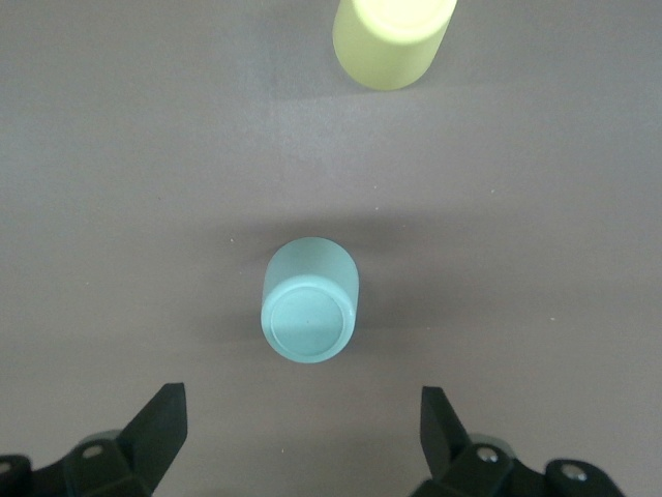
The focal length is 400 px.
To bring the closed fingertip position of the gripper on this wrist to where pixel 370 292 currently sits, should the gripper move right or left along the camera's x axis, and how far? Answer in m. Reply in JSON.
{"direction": "right", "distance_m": 0.040}

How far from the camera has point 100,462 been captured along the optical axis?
0.335ft

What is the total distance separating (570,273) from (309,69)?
25.6 centimetres

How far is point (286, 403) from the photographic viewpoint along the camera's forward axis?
0.34m

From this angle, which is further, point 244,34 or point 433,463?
point 244,34

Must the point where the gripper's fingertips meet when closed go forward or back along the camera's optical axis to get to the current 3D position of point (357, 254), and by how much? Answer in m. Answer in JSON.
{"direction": "forward", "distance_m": 0.151}

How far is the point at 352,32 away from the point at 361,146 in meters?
0.08

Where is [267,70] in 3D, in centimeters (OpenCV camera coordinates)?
(-4.8, -12.9, 28.8)

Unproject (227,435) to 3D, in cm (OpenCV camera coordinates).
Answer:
(-9.3, 16.1, 34.6)

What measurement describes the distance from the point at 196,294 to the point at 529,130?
0.28 metres

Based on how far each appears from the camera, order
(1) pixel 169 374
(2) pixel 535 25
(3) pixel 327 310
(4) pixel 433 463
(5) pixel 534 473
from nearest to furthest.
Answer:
(5) pixel 534 473
(4) pixel 433 463
(3) pixel 327 310
(2) pixel 535 25
(1) pixel 169 374

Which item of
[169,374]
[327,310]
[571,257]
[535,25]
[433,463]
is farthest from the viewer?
[169,374]

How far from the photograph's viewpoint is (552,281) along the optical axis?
0.32m

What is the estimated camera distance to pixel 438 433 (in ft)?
0.40

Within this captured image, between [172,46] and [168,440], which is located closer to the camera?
[168,440]

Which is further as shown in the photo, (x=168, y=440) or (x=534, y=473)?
(x=168, y=440)

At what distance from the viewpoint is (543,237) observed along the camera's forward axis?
0.31 m

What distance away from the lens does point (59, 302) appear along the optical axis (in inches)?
12.69

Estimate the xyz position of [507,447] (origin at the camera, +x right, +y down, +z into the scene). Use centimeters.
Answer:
(15.2, 17.3, 34.7)

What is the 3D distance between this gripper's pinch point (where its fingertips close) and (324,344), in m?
0.08

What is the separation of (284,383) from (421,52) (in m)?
0.27

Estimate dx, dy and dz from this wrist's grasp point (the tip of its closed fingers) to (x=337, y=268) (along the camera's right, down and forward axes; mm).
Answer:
(13, -48, 101)

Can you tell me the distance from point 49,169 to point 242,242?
15.6cm

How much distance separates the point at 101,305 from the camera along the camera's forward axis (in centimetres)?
32.3

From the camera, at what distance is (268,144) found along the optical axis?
298mm

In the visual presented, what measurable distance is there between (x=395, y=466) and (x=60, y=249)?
13.15 inches

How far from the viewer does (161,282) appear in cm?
31.9
